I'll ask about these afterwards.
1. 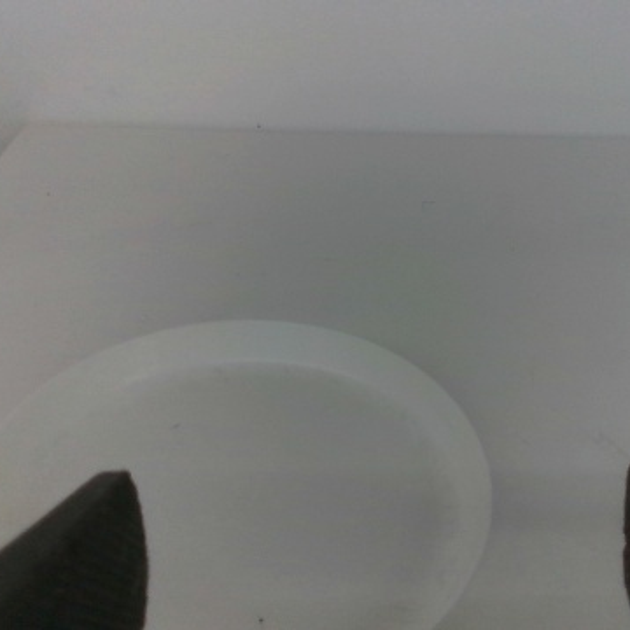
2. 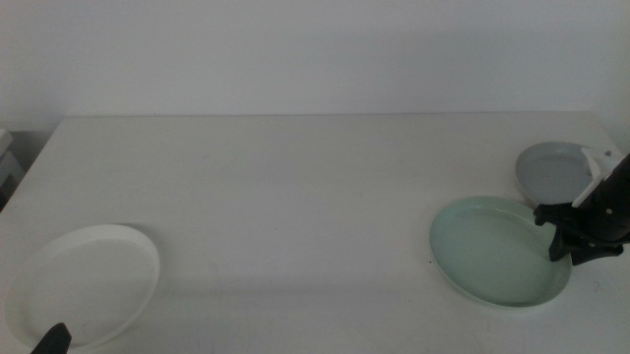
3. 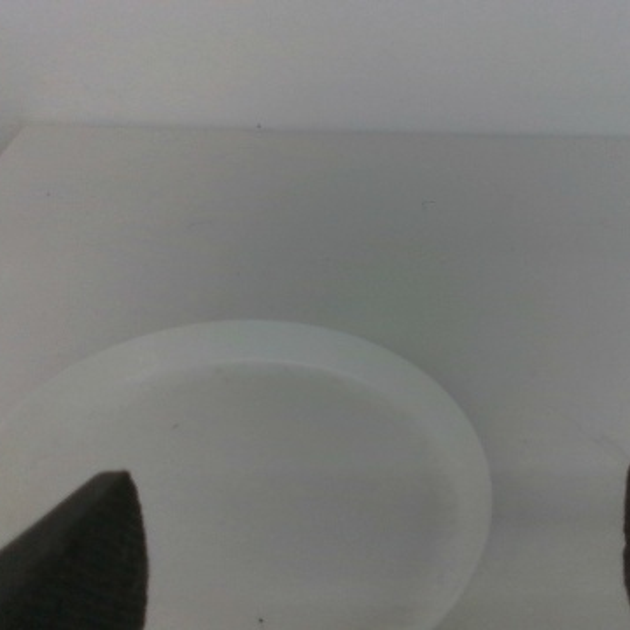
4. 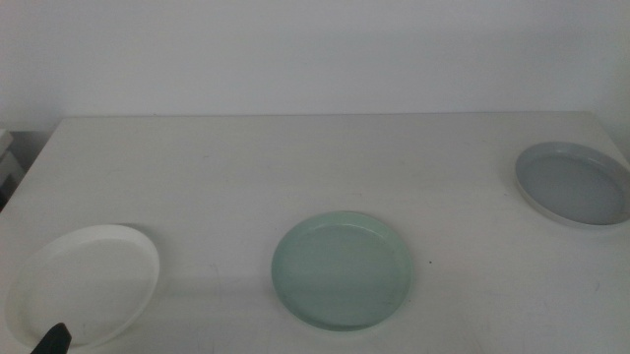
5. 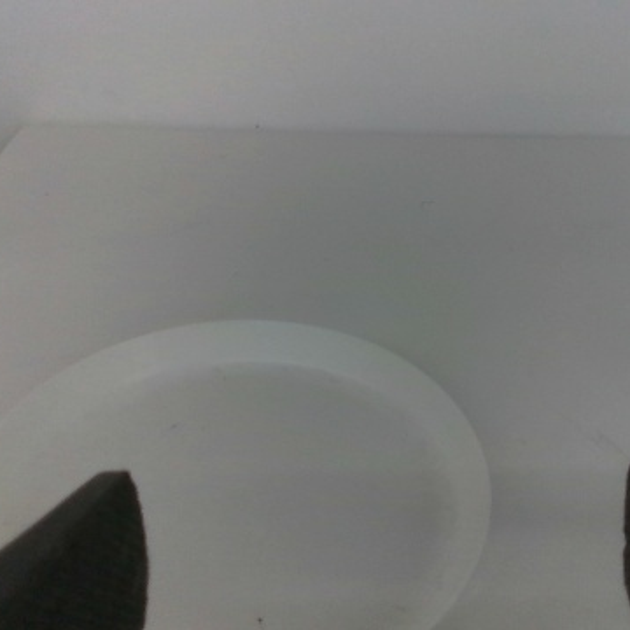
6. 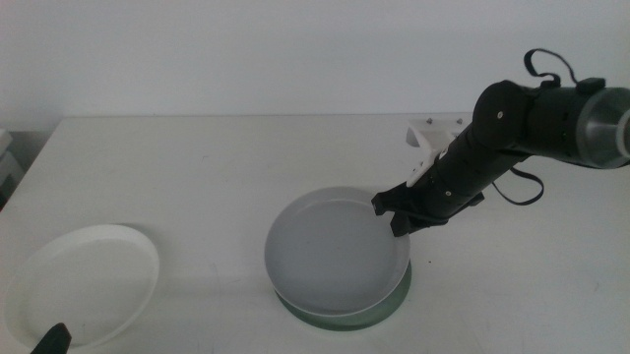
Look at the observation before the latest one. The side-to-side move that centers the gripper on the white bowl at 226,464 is 0.06 m left.
